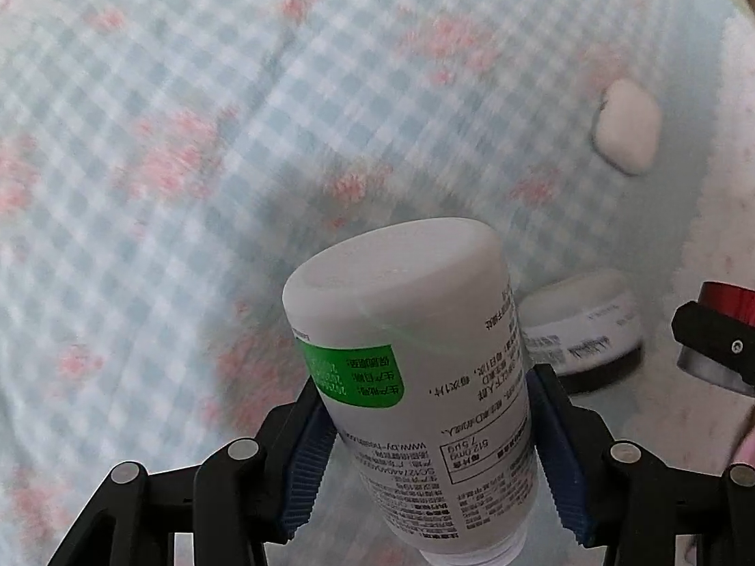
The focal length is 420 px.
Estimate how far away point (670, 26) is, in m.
0.268
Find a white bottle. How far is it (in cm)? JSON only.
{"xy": [419, 381], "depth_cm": 7.5}
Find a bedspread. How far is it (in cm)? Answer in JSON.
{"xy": [163, 121], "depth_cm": 14.1}
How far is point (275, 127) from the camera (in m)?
0.159
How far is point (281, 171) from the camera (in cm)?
15.8
